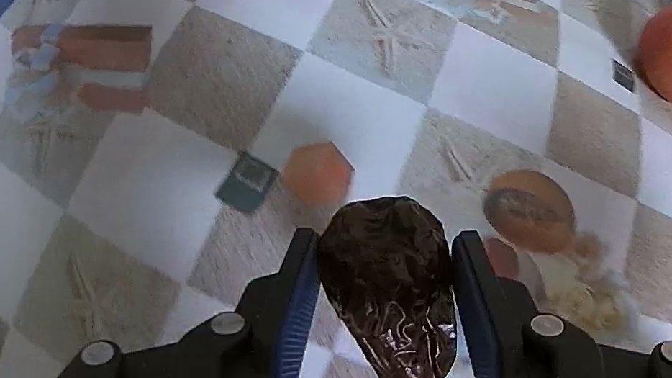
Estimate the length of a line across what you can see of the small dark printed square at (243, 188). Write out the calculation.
Real size ~ 2.4 cm
Endpoints: (233, 207), (261, 161)
Size in pixels = sqrt((261 - 233)**2 + (207 - 161)**2) = 54 px
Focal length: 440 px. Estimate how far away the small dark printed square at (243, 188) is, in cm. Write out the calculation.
Distance = focal length * real size / size in pixels = 440 * 2.4 / 54 = 19.6 cm
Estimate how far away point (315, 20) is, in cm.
22.9
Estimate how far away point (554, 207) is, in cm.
21.3
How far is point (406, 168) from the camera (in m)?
0.206
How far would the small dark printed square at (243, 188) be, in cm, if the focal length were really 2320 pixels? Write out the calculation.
Distance = focal length * real size / size in pixels = 2320 * 2.4 / 54 = 103.1 cm
